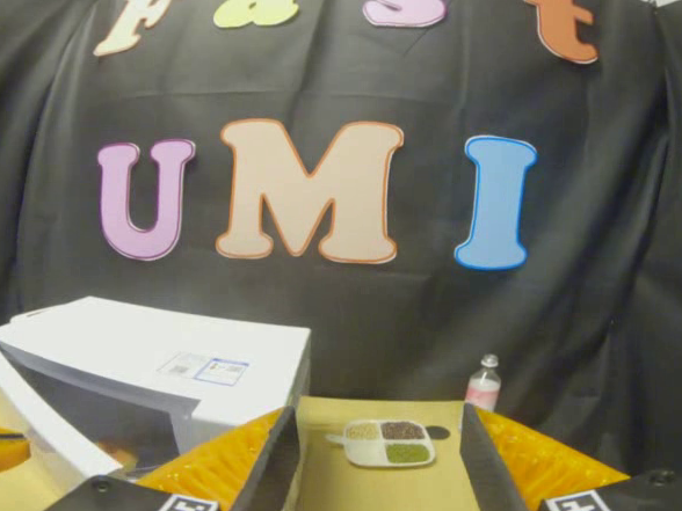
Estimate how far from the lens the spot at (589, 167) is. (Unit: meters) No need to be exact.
Approximately 0.67 m.
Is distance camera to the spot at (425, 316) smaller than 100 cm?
yes
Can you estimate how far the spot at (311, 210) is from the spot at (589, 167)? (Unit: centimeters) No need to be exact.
63 cm or so.
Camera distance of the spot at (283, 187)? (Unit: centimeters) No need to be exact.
It's about 74 cm away.
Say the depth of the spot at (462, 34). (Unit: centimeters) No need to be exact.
It's about 67 cm away.
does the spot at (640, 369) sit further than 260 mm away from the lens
yes
